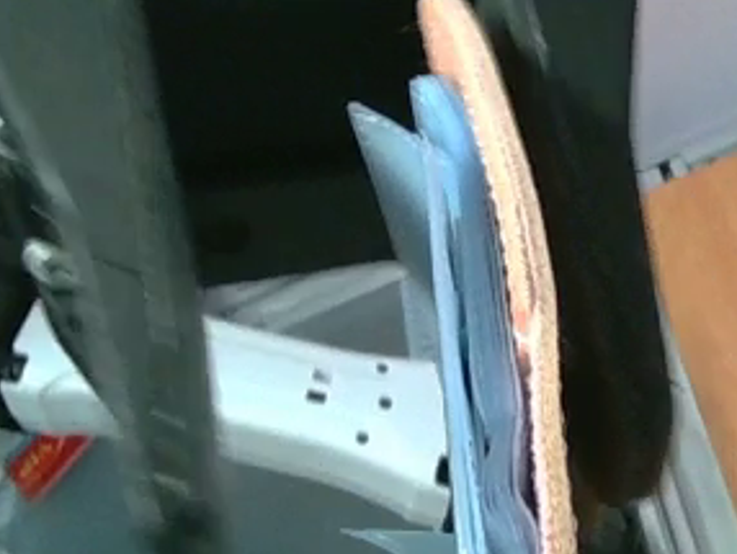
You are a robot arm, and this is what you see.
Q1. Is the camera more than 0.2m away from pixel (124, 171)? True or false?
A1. false

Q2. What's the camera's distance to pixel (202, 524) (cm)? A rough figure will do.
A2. roughly 9cm

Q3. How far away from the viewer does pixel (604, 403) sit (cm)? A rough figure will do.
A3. roughly 10cm

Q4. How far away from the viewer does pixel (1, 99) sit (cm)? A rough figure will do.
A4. roughly 11cm

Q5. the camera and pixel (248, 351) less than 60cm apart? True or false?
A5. true

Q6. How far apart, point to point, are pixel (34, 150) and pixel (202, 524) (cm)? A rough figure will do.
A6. roughly 4cm

